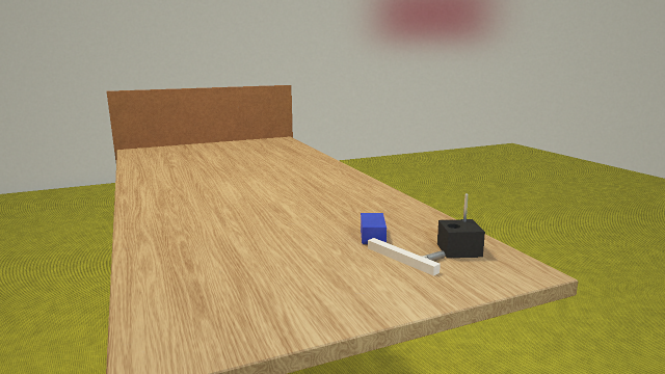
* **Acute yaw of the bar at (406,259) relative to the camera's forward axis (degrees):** 41
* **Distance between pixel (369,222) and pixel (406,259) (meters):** 0.13
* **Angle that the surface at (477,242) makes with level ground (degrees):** 90
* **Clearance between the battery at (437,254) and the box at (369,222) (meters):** 0.10
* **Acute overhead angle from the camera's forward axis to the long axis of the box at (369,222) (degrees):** 1
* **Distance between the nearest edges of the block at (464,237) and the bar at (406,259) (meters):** 0.06
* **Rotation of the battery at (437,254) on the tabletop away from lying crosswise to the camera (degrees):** 31
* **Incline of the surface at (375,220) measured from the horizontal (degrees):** 0
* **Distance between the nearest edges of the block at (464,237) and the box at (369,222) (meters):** 0.10
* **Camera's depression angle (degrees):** 16
